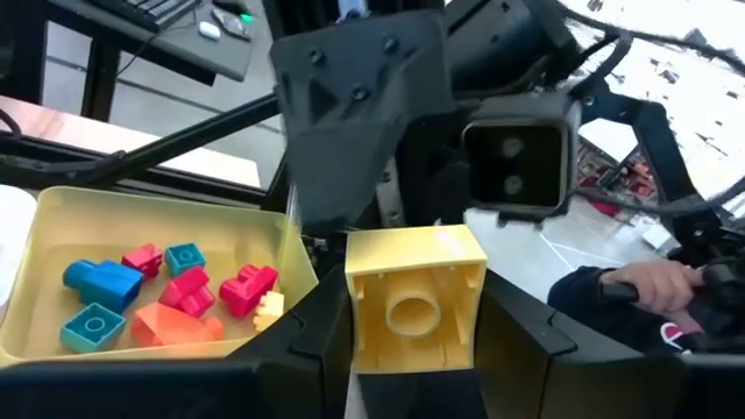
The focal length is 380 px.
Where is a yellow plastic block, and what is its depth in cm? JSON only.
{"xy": [414, 267], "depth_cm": 8.3}
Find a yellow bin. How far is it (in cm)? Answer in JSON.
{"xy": [91, 222], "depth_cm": 39.3}
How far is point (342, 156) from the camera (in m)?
0.095
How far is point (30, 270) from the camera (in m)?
0.338
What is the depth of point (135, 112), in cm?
210.9
